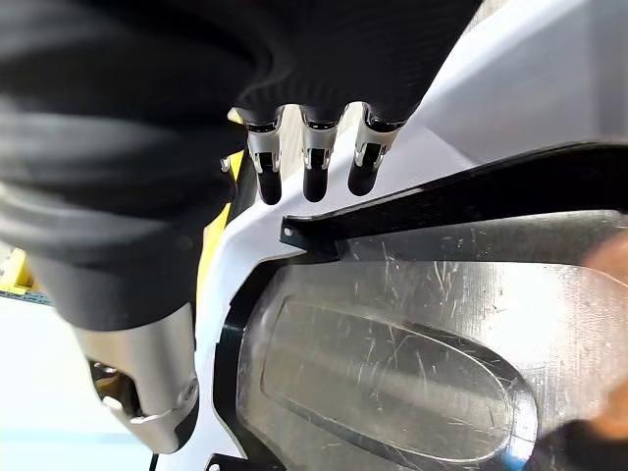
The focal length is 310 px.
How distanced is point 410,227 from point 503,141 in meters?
0.047

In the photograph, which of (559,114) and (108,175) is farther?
(559,114)

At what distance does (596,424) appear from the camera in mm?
72

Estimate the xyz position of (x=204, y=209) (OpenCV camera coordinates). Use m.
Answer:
(-0.019, -0.008, 0.061)

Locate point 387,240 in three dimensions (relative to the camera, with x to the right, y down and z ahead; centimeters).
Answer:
(3.9, -0.5, 13.8)

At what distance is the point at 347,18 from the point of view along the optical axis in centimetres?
5.2

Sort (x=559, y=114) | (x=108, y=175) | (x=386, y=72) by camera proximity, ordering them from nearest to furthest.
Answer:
(x=108, y=175) < (x=386, y=72) < (x=559, y=114)

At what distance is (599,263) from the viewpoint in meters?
0.079

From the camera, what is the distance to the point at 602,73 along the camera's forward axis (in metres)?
0.090

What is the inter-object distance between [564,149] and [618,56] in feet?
0.146

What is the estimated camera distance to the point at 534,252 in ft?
0.299

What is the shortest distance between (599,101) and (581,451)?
0.102m

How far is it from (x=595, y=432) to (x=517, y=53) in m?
0.106

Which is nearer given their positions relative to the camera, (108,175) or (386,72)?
(108,175)

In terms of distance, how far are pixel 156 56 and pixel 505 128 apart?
0.121 meters

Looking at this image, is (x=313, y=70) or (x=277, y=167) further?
(x=277, y=167)

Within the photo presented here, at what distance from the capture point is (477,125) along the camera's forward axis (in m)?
0.117

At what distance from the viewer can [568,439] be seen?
2.95 inches

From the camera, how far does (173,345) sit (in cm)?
7.1

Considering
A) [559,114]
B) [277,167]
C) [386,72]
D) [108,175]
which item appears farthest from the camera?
[277,167]

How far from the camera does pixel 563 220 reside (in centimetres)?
8.7

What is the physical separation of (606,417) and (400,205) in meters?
0.077

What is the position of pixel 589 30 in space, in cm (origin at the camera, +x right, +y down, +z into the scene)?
(8.0, -6.1, 8.3)
